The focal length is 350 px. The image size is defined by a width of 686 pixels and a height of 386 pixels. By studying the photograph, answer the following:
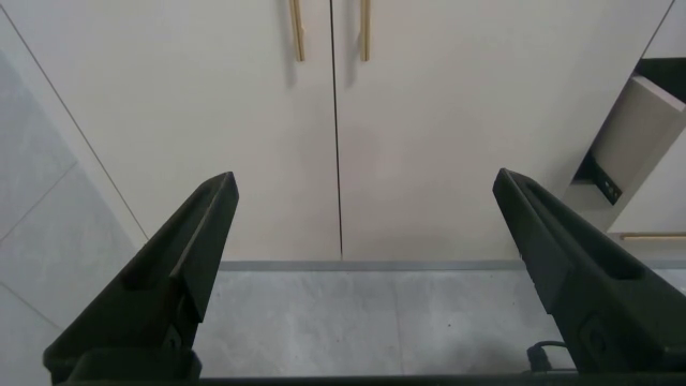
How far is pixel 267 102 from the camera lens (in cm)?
50.6

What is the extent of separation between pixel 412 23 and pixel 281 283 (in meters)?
0.670

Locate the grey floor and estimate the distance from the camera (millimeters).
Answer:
(354, 321), 798 millimeters

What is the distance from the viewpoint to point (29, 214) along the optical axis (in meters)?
0.533

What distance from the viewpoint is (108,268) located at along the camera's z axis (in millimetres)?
691

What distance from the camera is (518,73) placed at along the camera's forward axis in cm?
46.9

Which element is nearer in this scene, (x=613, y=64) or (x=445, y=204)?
(x=613, y=64)

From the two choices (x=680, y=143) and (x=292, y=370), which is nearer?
(x=680, y=143)

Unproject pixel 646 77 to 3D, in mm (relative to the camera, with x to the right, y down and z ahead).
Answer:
(417, -162, 472)

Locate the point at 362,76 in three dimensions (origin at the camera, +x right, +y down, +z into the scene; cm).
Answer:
(2.6, -16.3, 47.5)

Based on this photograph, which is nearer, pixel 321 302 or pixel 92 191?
pixel 92 191

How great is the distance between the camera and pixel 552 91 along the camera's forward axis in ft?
1.595

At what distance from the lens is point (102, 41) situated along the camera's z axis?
0.451m

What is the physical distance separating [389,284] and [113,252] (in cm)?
61.9

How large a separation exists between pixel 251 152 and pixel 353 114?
18.2 cm

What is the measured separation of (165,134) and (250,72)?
18.7cm

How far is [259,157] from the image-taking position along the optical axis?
1.890 ft

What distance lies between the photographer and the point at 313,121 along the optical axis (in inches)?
20.73
